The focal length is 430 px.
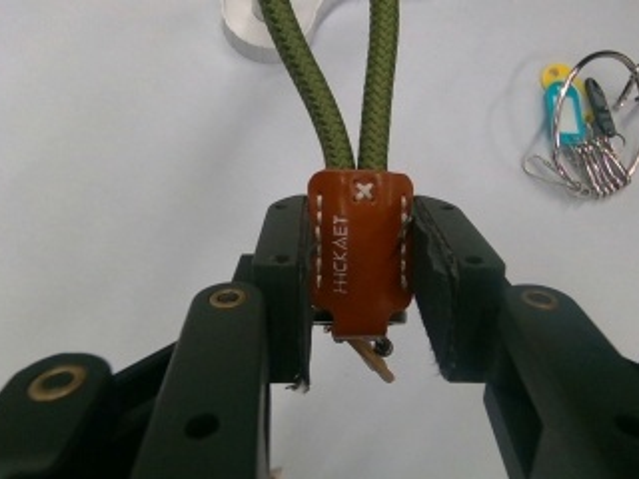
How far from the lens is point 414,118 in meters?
0.275

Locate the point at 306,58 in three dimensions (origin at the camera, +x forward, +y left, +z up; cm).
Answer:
(11.1, 0.3, 4.7)

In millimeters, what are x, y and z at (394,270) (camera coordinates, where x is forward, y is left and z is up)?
(109, -19, -8)

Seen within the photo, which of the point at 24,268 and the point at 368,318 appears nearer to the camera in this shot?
the point at 368,318

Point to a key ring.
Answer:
[596,124]

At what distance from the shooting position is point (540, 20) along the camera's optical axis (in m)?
0.301

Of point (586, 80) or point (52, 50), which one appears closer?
point (52, 50)

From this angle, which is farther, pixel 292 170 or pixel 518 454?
pixel 292 170

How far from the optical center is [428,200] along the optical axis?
0.112m

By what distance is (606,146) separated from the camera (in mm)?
276

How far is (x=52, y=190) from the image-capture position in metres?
0.241

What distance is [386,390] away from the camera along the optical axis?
241 mm

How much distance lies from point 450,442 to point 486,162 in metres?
0.170

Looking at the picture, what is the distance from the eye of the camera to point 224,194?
0.825 feet

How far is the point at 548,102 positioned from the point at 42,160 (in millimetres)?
313

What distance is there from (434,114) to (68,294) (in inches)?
9.40

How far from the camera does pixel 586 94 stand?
29.0 centimetres

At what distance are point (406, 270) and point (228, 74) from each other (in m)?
0.206
